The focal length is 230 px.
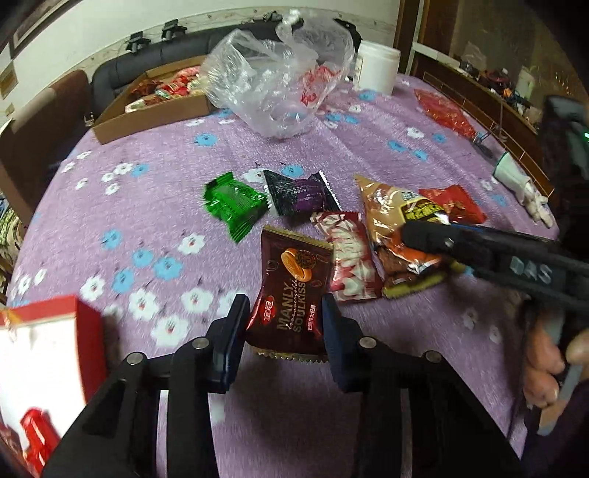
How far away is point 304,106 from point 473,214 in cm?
22.3

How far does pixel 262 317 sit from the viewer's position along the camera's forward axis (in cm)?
10.4

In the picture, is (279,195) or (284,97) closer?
(279,195)

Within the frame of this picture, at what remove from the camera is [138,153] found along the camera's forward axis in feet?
0.745

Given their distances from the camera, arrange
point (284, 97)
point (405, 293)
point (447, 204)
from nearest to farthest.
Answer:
point (405, 293) → point (447, 204) → point (284, 97)

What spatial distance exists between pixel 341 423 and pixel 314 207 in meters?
0.147

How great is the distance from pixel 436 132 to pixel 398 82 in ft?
0.831

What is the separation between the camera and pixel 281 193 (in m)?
0.160

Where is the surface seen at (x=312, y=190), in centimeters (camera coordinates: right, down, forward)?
(2.2, -3.8, 16.6)

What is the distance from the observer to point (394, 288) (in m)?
0.133

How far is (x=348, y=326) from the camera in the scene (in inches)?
3.48

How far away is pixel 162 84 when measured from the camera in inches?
13.77

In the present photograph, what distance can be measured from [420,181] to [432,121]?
20.7 centimetres

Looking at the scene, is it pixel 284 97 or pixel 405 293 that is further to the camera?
pixel 284 97

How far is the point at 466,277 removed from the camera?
0.147 m

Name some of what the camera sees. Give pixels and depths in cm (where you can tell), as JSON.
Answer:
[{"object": "red-and-white carton", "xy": [44, 353]}, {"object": "red-and-white wrapper", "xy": [350, 257], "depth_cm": 14.0}, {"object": "dark red Manly Soulkiss packet", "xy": [293, 294], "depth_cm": 11.2}, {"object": "cardboard box", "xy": [147, 110], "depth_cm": 23.9}, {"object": "crinkled green packet", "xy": [234, 204], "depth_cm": 16.0}, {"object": "purple flowered tablecloth", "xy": [147, 184], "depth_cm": 19.6}]

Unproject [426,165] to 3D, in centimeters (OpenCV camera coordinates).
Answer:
(17.4, -9.1, 22.4)

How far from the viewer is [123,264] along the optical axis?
0.484 feet
